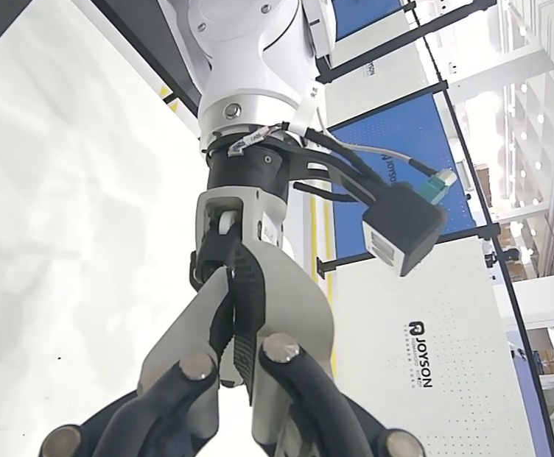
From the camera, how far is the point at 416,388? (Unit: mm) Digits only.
1543
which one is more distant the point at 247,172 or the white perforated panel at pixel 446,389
white perforated panel at pixel 446,389
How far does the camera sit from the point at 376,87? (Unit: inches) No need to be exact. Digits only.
85
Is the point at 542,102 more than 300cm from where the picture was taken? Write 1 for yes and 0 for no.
1
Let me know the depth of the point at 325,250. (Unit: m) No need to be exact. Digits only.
2.00
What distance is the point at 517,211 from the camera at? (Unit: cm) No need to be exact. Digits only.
561
